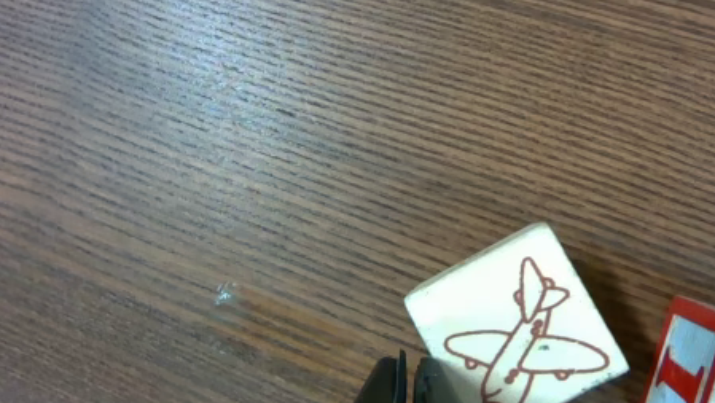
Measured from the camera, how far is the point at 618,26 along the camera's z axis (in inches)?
4.51

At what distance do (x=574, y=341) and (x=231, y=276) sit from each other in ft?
0.278

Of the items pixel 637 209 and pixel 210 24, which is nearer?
pixel 637 209

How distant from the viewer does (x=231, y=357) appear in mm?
134

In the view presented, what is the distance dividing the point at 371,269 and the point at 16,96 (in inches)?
4.42

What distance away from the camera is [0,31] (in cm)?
15.6

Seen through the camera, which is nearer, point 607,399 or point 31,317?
point 607,399

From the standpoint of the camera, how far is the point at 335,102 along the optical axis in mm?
131

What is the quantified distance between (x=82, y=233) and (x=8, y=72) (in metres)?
0.052

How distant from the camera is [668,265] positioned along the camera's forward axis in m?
0.110

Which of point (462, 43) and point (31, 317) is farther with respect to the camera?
point (31, 317)

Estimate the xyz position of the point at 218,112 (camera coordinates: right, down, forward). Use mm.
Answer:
(-36, -23, 138)

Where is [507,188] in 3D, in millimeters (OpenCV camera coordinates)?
(36, -3, 119)

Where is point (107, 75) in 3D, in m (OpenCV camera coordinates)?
(-0.067, -0.034, 0.147)

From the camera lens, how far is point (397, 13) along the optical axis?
12.8 centimetres

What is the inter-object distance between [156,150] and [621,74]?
0.389 ft

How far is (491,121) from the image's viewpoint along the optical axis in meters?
0.121

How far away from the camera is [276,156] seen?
5.27 inches

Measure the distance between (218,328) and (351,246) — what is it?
4.0 centimetres

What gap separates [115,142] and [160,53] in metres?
0.027

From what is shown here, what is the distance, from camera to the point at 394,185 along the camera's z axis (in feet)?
0.414
